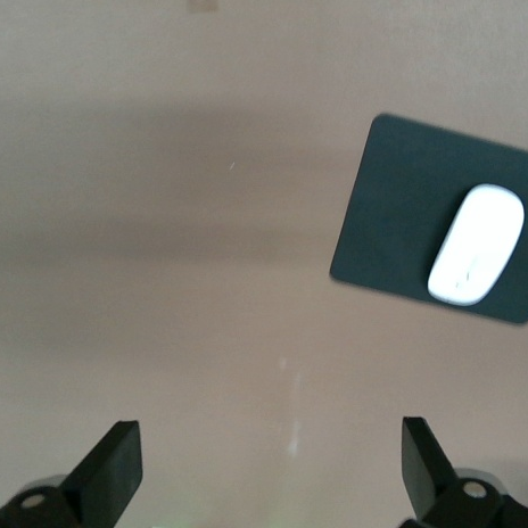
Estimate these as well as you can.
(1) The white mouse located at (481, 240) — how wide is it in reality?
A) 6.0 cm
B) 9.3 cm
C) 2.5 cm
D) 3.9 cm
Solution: A
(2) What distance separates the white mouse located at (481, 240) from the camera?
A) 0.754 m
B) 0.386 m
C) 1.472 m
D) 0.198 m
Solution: B
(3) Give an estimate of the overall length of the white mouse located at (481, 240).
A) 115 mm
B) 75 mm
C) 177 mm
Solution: A
